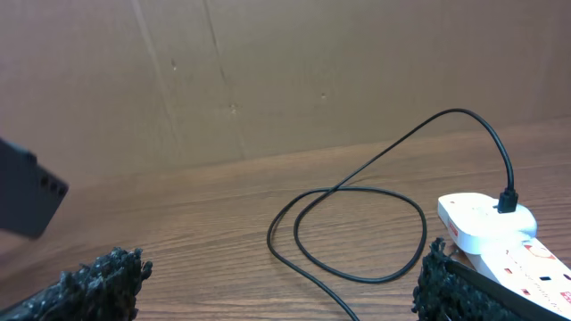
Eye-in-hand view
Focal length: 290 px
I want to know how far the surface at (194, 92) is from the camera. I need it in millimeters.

612 millimeters

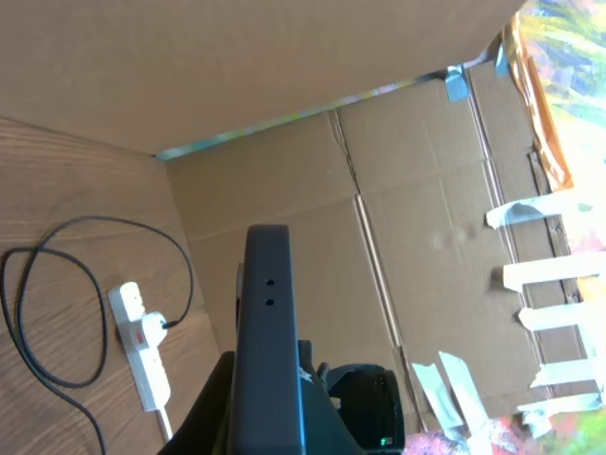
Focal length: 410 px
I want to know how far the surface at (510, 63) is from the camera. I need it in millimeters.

953 millimeters

